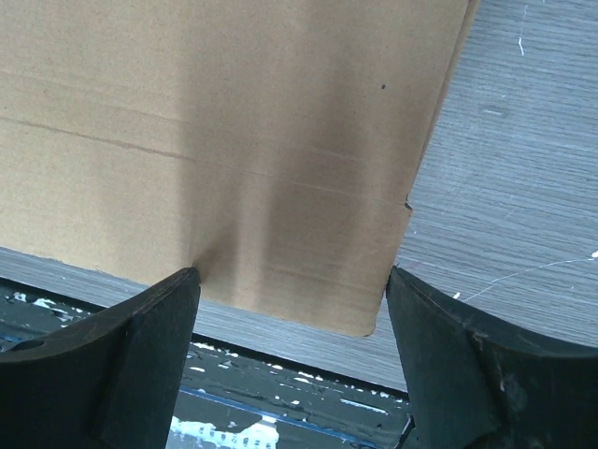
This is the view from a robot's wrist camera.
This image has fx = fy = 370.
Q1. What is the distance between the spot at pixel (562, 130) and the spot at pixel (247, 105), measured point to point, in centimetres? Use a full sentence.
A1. Going straight from the spot at pixel (562, 130) to the spot at pixel (247, 105) covers 16.0 centimetres.

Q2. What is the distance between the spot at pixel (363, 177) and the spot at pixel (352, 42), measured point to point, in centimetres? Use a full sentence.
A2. Going straight from the spot at pixel (363, 177) to the spot at pixel (352, 42) covers 4.2 centimetres.

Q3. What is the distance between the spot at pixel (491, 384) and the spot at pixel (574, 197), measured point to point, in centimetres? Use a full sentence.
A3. Going straight from the spot at pixel (491, 384) to the spot at pixel (574, 197) covers 17.4 centimetres.

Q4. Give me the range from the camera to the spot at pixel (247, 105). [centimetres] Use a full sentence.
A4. In this image, the depth of the spot at pixel (247, 105) is roughly 12.1 centimetres.

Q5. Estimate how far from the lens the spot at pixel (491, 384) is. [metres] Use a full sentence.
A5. From the lens, the spot at pixel (491, 384) is about 0.069 metres away.

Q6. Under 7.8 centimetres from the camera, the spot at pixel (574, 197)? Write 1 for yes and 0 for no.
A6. 0

